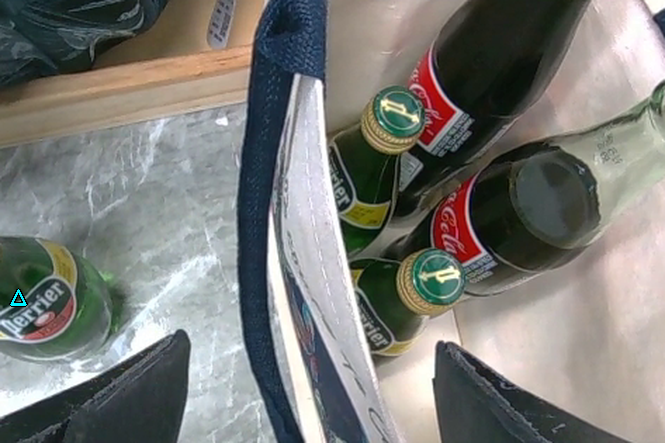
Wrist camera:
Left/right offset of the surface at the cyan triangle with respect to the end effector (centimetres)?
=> 13.4 cm to the left
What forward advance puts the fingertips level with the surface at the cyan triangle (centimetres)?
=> approx. 6.7 cm
